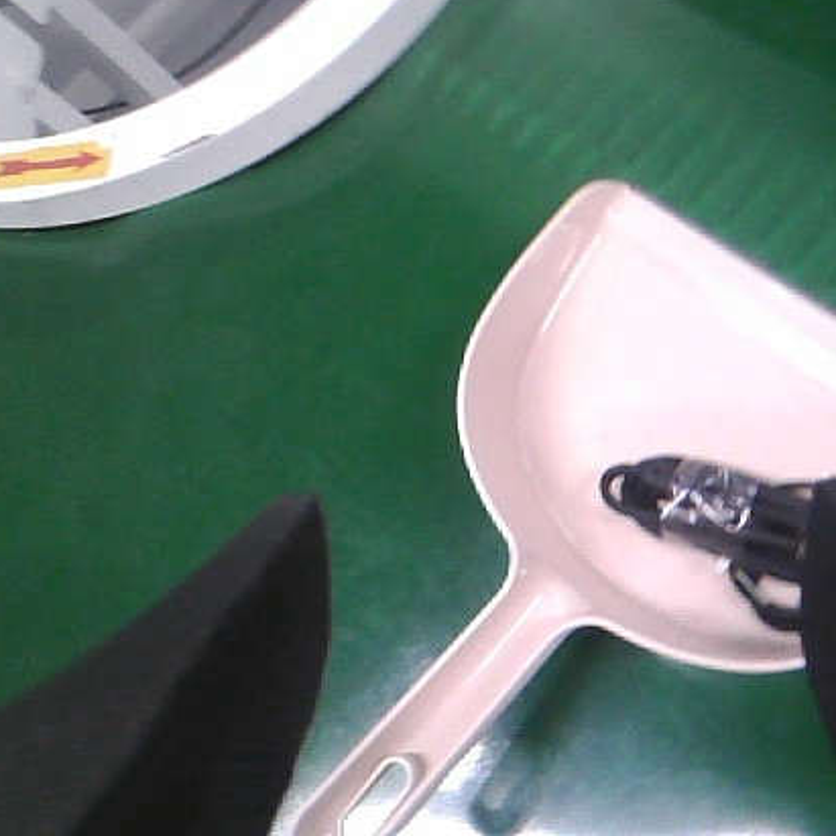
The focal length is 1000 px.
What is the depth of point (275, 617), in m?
0.097
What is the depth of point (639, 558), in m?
0.435
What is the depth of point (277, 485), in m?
0.495
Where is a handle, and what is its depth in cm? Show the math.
Pixel: (444, 712)
Edge pixels: (411, 692), (471, 746)
Size in the image = √((471 − 411)² + (746 − 692)²) = 81 px
Real size ≈ 2.8 cm
Depth = focal length × real size ÷ size in the image = 1000 × 2.8 ÷ 81 = 34.6 cm
